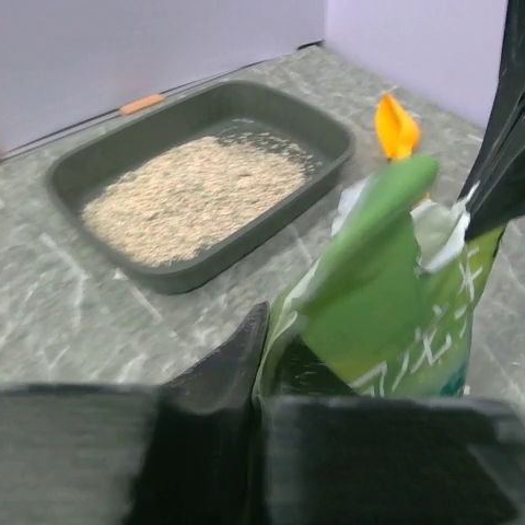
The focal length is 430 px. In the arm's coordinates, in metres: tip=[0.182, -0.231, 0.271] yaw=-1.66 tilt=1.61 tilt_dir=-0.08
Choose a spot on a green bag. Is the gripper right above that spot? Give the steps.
Green bag: at (382, 306)
Spot straight below the gripper: (266, 501)
Gap right in the image ≈ 0.041 m
Gap up in the image ≈ 0.012 m
Image right, in the arm's axes = (cos(yaw), sin(yaw)) = (cos(-1.66), sin(-1.66)) = (-0.089, -0.996)
Image up, in the arm's axes = (-sin(yaw), cos(yaw)) = (0.996, -0.089)
Move = gap right · image right + gap up · image up = 0.041 · (-0.089, -0.996) + 0.012 · (0.996, -0.089) = (0.008, -0.042) m
New position = tip + move = (0.182, -0.231) + (0.008, -0.042) = (0.190, -0.273) m
Length of the move = √(0.008² + (-0.042)²) = 0.043 m
Lined up (within 0.02 m)? 0.043 ≥ 0.02, so no
